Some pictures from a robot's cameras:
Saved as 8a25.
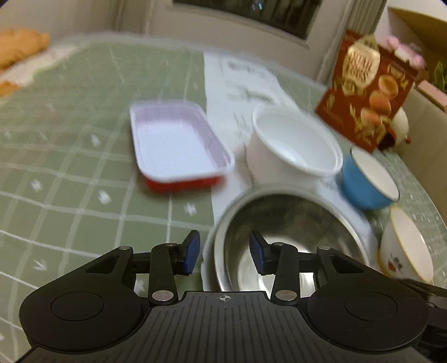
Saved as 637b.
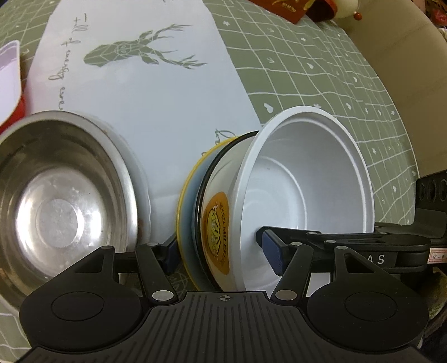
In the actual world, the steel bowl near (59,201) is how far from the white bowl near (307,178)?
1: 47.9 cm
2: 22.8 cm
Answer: 2
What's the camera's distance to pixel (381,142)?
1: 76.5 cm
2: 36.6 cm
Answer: 2
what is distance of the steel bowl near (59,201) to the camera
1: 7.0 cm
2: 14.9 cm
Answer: 2
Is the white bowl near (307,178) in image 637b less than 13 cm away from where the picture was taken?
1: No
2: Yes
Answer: 1
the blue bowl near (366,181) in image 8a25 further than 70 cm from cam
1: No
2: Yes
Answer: 1
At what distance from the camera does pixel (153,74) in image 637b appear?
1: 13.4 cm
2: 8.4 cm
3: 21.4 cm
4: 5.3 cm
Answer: 3
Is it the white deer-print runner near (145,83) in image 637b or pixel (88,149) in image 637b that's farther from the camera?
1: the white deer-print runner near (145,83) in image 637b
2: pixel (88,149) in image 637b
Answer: 1
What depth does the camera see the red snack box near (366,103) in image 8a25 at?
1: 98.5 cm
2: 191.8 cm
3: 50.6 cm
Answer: 3
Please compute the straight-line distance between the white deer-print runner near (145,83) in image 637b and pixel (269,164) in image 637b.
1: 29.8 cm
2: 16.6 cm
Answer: 2
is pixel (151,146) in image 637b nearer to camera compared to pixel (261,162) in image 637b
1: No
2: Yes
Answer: 1
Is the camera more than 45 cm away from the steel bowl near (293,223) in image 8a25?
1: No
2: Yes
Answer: 1
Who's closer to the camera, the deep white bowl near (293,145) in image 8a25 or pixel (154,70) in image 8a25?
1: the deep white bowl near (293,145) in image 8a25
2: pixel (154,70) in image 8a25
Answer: 1
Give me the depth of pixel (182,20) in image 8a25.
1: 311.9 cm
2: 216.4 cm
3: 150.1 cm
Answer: 3
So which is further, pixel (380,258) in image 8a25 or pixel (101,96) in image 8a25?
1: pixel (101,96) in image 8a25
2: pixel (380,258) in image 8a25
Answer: 1
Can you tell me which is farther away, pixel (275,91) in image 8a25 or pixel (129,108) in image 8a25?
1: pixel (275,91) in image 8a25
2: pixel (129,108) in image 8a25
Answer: 1
